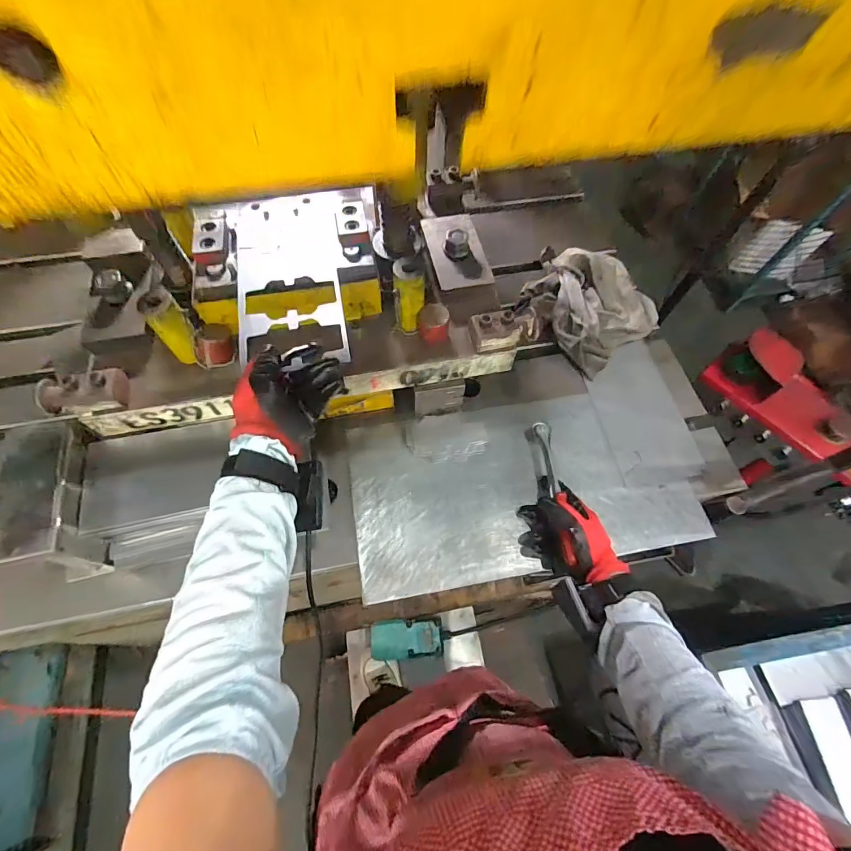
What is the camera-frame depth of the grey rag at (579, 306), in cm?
75.2
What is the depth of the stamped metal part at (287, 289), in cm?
52.4
